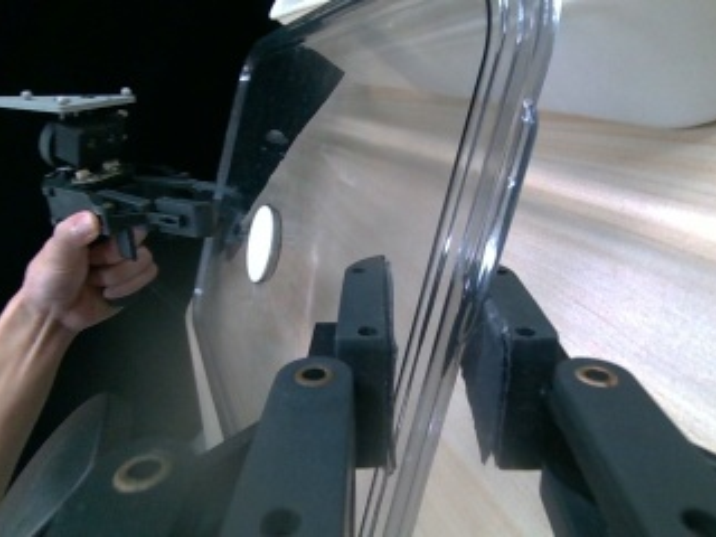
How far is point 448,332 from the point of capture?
0.08m

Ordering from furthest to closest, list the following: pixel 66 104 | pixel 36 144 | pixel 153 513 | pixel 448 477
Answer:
pixel 36 144 → pixel 66 104 → pixel 448 477 → pixel 153 513

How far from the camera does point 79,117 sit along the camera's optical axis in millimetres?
351

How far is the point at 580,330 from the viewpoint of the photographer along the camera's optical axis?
0.430 ft

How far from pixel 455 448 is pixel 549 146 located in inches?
4.33

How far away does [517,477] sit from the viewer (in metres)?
0.12

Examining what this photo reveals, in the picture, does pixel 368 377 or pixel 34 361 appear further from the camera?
pixel 34 361

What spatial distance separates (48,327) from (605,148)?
42.1 cm

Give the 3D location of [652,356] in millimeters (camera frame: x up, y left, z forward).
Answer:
(-21, -71, 113)

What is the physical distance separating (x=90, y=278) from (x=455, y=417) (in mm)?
342

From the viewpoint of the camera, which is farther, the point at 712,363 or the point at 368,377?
the point at 712,363

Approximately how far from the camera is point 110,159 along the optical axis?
1.221ft

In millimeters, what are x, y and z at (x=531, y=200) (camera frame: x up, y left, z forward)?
(24, -61, 168)

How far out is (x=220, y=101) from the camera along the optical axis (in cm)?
108.1

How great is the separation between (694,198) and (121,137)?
1.235 ft

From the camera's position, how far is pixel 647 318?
11.8cm

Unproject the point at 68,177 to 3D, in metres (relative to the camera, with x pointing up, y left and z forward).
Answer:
(0.065, 0.208, 0.358)

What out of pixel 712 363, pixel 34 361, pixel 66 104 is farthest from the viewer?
pixel 34 361

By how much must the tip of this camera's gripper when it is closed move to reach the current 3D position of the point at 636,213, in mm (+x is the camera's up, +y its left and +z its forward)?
(22, -65, 22)

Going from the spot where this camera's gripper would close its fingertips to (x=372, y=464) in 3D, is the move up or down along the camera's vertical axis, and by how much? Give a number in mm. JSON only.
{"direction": "down", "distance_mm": 26}

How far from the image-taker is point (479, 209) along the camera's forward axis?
7.7 cm

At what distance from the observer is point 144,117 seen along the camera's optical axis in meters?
1.03

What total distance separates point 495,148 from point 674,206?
0.269ft

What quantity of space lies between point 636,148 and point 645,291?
0.05 meters

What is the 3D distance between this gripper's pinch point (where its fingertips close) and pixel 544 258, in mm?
61

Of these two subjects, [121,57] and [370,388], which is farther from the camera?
[121,57]

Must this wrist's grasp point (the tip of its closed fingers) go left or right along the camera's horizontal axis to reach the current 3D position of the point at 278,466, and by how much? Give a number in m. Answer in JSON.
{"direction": "left", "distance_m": 0.023}
